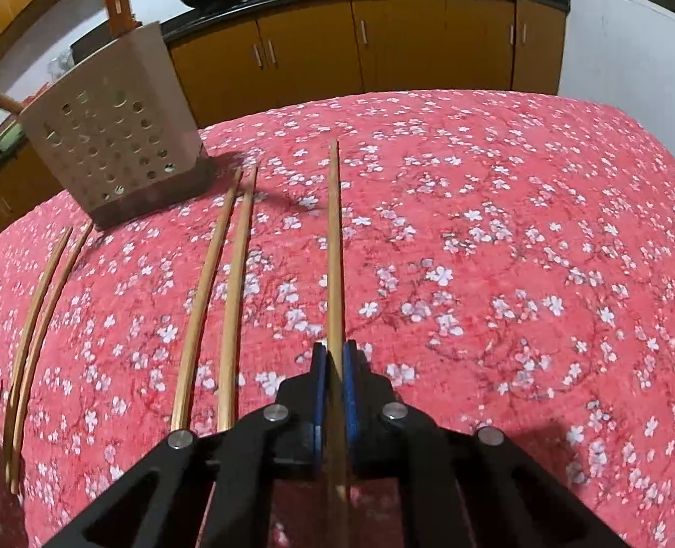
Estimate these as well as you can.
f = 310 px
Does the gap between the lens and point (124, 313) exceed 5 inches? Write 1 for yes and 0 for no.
1

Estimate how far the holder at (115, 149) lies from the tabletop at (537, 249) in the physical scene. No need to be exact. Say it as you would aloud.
twelve inches

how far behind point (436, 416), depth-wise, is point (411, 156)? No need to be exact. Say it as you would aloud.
four inches

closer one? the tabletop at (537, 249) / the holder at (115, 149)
the tabletop

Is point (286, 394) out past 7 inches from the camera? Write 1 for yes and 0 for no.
0

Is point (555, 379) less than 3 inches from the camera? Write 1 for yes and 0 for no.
0

